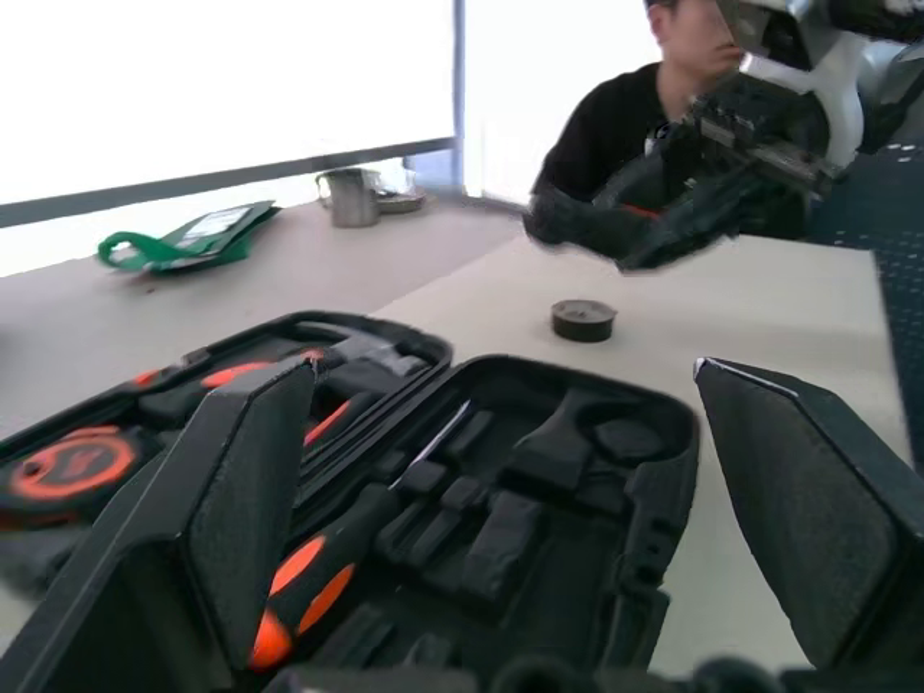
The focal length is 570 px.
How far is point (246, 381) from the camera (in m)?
0.08
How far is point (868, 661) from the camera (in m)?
0.06
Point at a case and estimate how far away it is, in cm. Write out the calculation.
Position in the image: (527, 547)
Endpoints: (81, 503), (691, 497)
Apparent size = sqrt((691 - 81)^2 + (503 - 497)^2) = 610 px
Physical size ≈ 25.5 cm
Depth = focal length * physical size / apparent size = 570 * 25.5 / 610 = 23.8 cm
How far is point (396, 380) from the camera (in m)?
0.33
